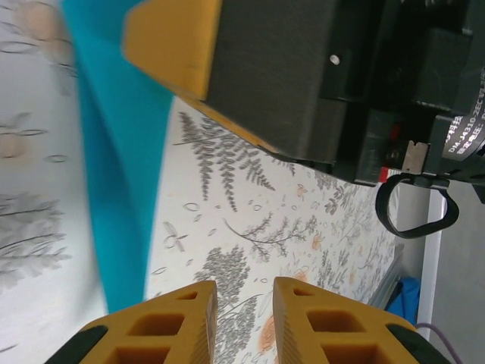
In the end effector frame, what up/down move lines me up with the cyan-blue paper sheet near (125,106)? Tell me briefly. Around 0.048 m up, I think.
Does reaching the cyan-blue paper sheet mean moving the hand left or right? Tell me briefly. Left!
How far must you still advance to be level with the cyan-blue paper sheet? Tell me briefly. Approx. 0.052 m.
